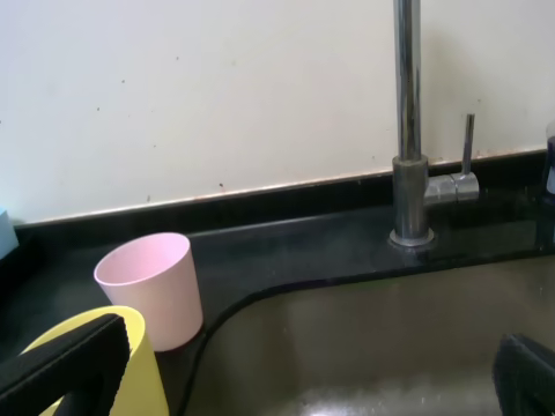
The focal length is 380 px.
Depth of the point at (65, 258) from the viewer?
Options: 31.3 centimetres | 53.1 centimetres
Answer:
53.1 centimetres
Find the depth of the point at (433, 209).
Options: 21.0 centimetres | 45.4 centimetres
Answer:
45.4 centimetres
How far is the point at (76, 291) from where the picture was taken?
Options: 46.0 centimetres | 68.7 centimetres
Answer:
46.0 centimetres
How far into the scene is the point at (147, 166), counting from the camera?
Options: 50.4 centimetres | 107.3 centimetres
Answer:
50.4 centimetres
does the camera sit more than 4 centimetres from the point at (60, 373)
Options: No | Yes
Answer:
Yes
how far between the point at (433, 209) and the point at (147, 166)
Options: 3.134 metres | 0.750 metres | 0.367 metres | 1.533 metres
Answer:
0.367 metres
